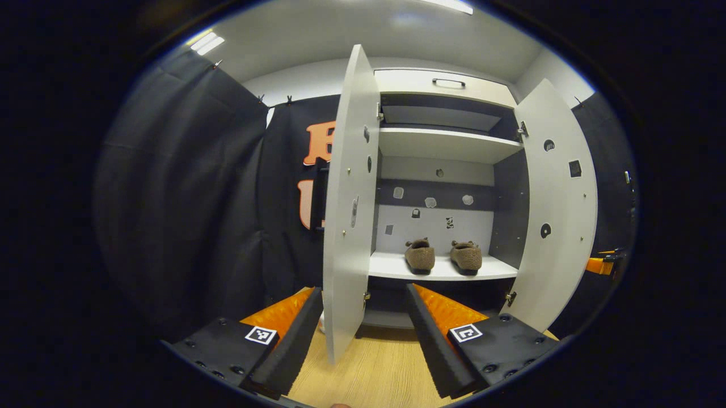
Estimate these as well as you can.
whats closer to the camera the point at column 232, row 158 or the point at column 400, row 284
The point at column 400, row 284
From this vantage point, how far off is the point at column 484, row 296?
54.5 cm
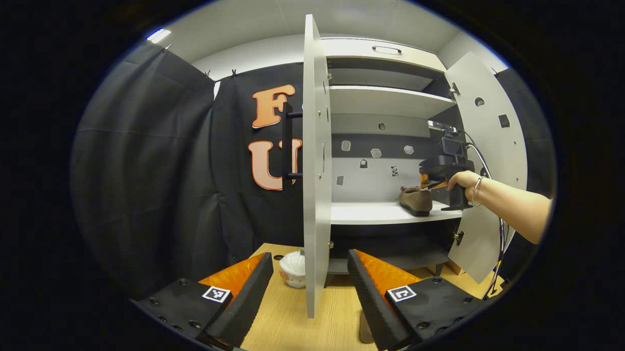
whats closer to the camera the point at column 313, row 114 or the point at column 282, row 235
The point at column 313, row 114
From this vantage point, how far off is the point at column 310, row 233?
20.0 cm
